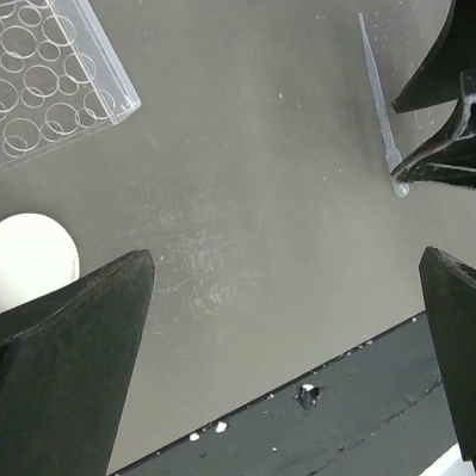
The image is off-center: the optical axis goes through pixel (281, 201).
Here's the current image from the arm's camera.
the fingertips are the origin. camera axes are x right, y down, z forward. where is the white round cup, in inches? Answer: (-4.7, 0.3, 2.7)
